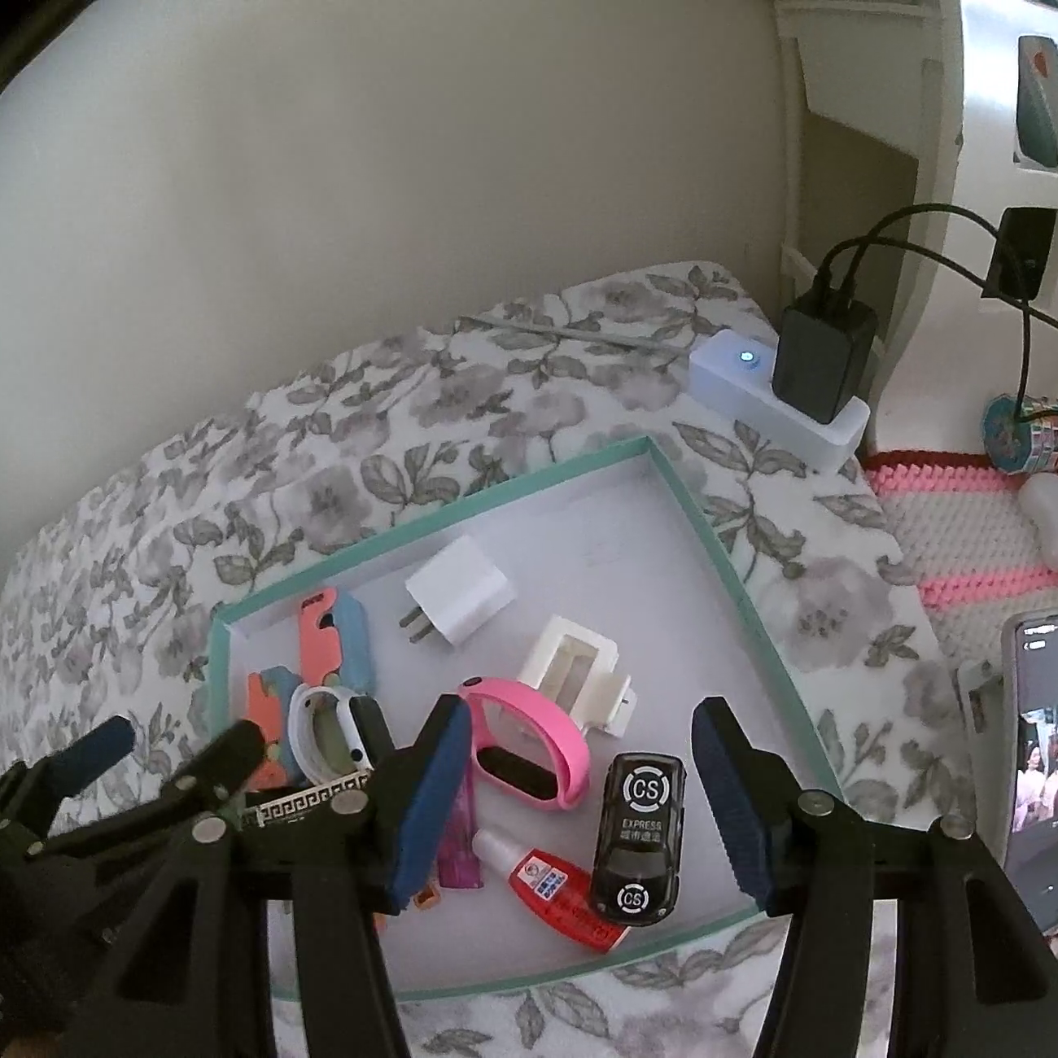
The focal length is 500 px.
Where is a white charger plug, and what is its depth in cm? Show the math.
Pixel: (463, 603)
Opposite edges: (422, 567), (476, 629)
Apparent span = √((476 − 422)² + (629 − 567)²) = 82 px
Physical span ≈ 4.1 cm
Depth = focal length × physical span ÷ apparent span = 500 × 4.1 ÷ 82 = 25.0 cm
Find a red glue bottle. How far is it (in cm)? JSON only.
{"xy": [561, 888], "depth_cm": 17.1}
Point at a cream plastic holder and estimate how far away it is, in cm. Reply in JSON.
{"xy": [577, 676], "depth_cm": 21.0}
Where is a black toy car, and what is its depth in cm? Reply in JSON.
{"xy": [642, 839], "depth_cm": 16.2}
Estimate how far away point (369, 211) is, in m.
0.34
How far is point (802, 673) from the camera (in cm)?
21.7
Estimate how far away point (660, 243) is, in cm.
41.4
